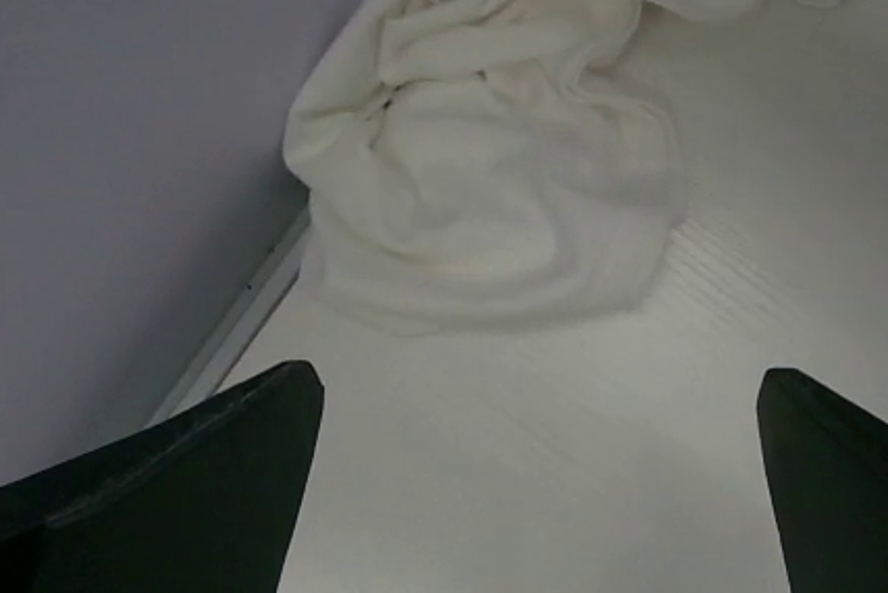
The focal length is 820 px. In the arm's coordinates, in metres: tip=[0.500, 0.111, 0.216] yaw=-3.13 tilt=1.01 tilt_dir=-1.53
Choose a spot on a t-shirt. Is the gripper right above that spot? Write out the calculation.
T-shirt: pixel (529, 134)
Going straight down, the gripper lands at: (572, 390)
Gap right in the picture ≈ -0.019 m
Gap up in the picture ≈ 0.108 m
Picture right, in the arm's axes = (cos(yaw), sin(yaw)) = (cos(-3.13), sin(-3.13)) = (-1.000, -0.012)
Picture up, in the arm's axes = (-sin(yaw), cos(yaw)) = (0.012, -1.000)
Move = gap right · picture right + gap up · picture up = -0.019 · (-1.000, -0.012) + 0.108 · (0.012, -1.000) = (0.020, -0.108) m
New position = tip + move = (0.500, 0.111) + (0.020, -0.108) = (0.520, 0.003) m
Length of the move = √(0.020² + (-0.108)²) = 0.110 m
Lined up (within 0.02 m)? 0.110 ≥ 0.02, so no
